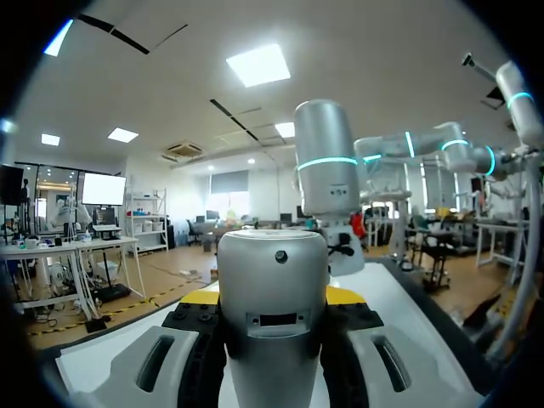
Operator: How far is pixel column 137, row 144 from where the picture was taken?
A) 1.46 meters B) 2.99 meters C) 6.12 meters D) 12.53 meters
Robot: B
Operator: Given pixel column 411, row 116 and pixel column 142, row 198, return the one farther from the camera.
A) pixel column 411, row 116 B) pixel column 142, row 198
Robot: B
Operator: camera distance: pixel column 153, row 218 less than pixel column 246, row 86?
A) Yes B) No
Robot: B
